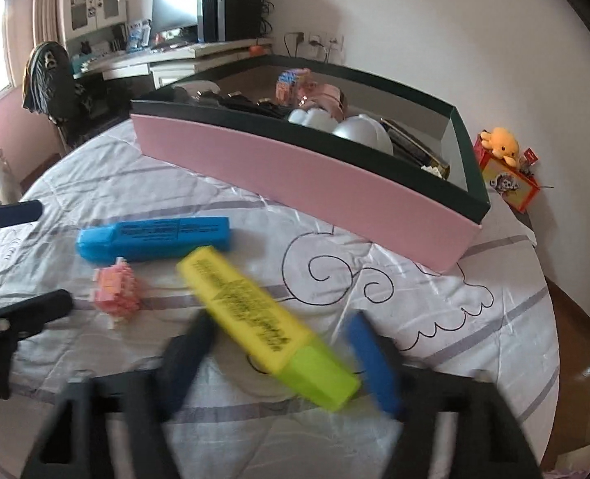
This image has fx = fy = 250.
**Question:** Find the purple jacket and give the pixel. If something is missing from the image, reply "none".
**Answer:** none

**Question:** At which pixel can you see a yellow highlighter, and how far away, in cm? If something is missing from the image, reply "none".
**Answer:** 252,310, 10 cm

